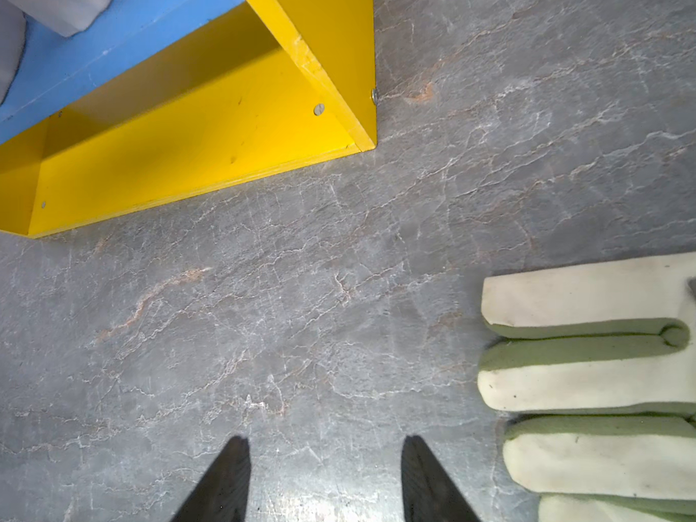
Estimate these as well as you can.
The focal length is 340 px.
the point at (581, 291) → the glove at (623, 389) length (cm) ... 4.5
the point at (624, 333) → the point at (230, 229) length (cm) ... 27.4
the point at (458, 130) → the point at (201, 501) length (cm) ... 23.0
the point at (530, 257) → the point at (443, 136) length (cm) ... 9.1
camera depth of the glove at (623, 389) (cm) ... 16.7
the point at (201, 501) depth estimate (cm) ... 6.8
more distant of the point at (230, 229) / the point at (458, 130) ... point at (230, 229)
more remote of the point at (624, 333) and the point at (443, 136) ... point at (443, 136)
